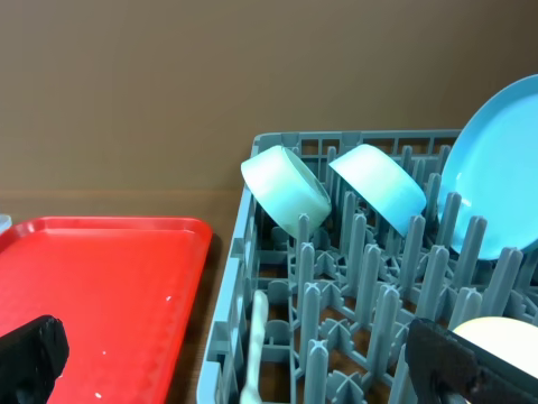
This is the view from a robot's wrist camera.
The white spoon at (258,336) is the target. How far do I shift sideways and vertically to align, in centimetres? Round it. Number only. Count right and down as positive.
[2, 15]
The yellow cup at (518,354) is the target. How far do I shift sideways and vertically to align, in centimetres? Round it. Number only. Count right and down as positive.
[13, 6]
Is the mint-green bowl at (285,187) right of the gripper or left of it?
right
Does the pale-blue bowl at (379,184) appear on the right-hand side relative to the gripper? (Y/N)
Y.
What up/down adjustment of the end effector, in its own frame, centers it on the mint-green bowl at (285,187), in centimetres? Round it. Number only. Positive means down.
7
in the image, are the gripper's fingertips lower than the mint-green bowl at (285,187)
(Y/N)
Y.
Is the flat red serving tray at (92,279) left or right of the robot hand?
left
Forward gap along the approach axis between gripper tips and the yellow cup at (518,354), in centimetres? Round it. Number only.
5
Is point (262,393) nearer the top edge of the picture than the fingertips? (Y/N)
N.
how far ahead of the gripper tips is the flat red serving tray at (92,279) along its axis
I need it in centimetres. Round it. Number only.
27
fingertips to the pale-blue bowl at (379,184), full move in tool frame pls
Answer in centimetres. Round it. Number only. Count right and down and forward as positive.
[15, 7, 27]
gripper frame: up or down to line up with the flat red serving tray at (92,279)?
down
